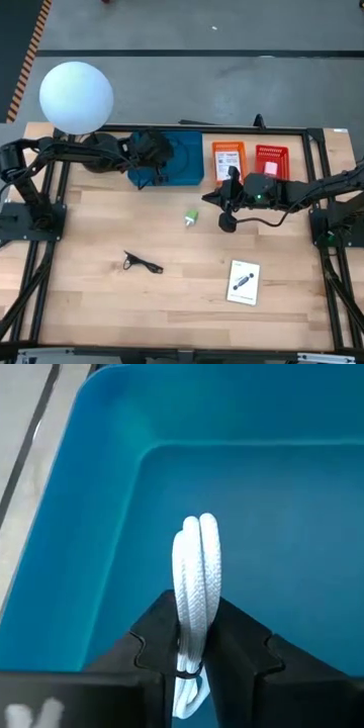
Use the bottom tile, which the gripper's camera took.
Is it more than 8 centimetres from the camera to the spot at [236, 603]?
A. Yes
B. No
A
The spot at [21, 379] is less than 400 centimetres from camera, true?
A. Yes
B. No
A
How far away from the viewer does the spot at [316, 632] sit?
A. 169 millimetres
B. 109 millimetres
A
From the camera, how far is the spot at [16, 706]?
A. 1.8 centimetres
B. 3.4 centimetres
B
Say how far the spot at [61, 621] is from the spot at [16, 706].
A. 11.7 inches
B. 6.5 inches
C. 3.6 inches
B
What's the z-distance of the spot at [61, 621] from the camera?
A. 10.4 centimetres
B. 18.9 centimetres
B
